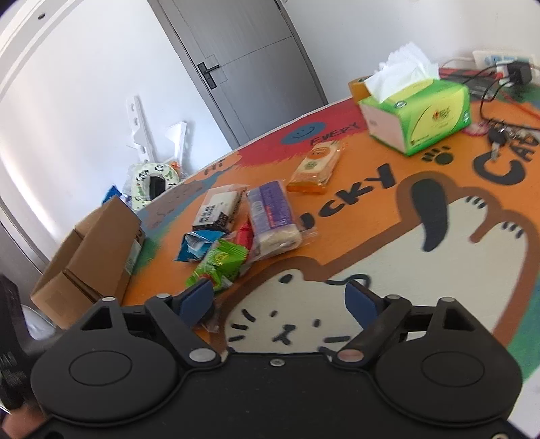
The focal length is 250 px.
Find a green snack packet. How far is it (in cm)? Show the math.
Pixel: (220, 265)
Edge pixels: (204, 257), (234, 279)
Apparent span = sqrt((234 - 204)**2 + (279 - 257)**2) = 37 px
Real span ~ 3.2 cm
Distance = focal length * real span / apparent span = 250 * 3.2 / 37 = 21.6 cm
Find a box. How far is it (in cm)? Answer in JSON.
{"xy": [92, 264], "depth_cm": 26.6}
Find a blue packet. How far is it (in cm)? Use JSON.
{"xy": [195, 242], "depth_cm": 27.0}
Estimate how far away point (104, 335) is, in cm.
5.5
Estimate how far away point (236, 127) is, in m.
1.862
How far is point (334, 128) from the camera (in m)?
0.428
